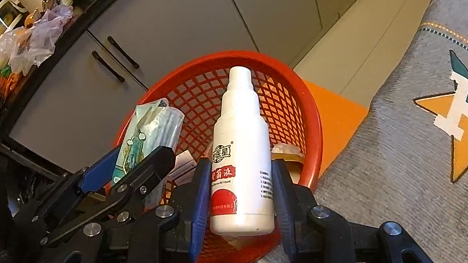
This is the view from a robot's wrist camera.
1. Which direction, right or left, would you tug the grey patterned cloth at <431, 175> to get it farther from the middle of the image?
right
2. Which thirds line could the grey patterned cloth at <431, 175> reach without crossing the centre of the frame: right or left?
right
